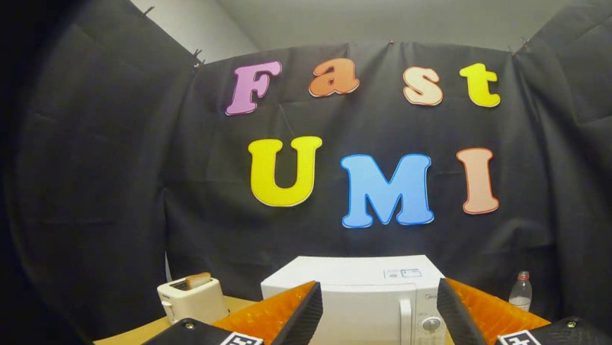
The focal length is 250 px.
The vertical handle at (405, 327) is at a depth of 372 millimeters.
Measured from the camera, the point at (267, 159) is 1022 millimeters away.
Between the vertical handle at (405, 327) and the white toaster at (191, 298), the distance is 555 millimeters.
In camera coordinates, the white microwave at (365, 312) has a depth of 408 millimeters.
